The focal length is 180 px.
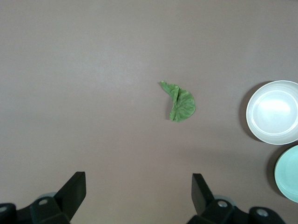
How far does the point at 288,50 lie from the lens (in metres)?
0.550

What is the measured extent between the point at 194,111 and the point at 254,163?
264 mm

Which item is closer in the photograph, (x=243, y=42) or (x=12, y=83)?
(x=243, y=42)

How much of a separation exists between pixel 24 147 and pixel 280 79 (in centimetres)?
90.8

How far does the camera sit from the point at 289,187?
1.910 ft

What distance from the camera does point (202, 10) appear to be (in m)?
0.560

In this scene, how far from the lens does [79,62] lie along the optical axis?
2.006ft

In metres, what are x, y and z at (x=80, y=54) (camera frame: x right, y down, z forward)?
(-0.239, -0.200, 0.609)

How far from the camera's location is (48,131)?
0.647 m

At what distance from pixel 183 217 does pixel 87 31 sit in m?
0.718

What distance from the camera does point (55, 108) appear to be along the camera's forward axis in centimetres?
63.6

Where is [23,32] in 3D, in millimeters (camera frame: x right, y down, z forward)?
(-438, -280, 618)

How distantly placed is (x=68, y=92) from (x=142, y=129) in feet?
0.942

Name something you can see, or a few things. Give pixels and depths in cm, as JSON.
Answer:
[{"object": "lettuce", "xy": [181, 103], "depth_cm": 58.9}, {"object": "beige plate", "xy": [274, 112], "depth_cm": 56.6}]

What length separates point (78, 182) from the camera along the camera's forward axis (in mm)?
135

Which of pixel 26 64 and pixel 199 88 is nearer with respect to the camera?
pixel 199 88

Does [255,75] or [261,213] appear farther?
[255,75]

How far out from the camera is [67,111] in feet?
2.077
